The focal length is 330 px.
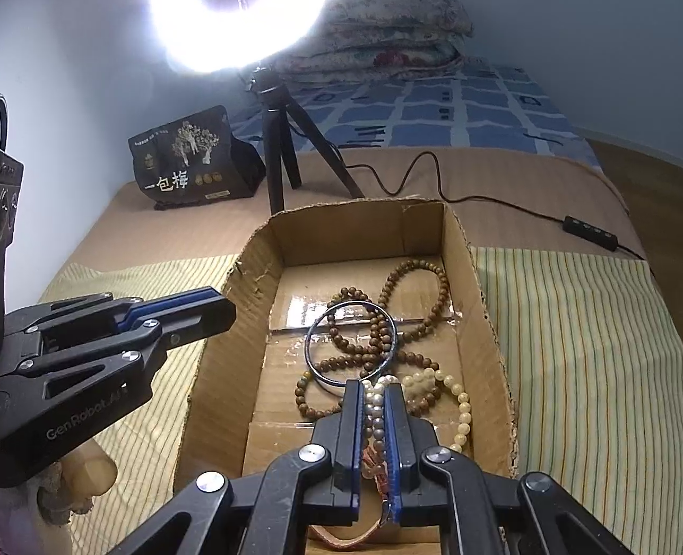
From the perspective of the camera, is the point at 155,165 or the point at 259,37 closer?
the point at 259,37

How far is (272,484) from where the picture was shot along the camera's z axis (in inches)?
2.54

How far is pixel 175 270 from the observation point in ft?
1.25

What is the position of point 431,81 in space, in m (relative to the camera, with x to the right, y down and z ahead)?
(0.263, -0.618, 0.859)

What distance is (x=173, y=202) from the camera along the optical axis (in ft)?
1.68

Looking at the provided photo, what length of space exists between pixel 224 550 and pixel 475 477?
0.205 ft

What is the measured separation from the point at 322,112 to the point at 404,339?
0.70 metres

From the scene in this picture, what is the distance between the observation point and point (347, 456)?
74 millimetres

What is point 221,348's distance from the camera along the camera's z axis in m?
0.21

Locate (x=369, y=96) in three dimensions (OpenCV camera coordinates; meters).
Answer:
(0.069, -0.508, 0.811)

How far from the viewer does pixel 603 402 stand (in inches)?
6.56

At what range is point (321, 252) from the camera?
311 mm

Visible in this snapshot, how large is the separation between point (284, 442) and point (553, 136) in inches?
26.70

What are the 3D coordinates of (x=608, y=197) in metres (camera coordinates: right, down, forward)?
(0.369, -0.123, 0.336)

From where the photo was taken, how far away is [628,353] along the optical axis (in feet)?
0.59

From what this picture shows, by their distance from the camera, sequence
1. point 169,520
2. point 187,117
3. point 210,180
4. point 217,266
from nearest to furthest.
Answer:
point 169,520 → point 217,266 → point 187,117 → point 210,180

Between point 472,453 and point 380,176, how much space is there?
369mm

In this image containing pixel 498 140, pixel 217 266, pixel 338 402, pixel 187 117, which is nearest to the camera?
pixel 338 402

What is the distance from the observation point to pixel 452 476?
0.212 ft

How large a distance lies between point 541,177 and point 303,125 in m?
0.32

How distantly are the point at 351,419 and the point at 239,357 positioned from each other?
16.1 cm

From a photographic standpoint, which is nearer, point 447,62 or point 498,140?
point 498,140

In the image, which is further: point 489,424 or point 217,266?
point 217,266
